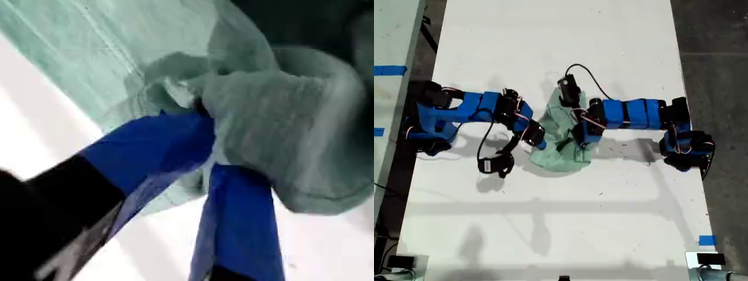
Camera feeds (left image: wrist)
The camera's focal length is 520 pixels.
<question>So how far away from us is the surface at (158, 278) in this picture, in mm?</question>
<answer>295 mm</answer>
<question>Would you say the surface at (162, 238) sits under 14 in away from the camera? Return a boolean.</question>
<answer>true</answer>
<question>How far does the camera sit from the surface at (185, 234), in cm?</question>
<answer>26.1 cm</answer>
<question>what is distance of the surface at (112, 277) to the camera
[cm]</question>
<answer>31.2 cm</answer>
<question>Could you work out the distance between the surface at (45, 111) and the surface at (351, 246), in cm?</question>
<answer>14.9 cm</answer>
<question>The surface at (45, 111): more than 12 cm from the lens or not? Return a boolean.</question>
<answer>true</answer>
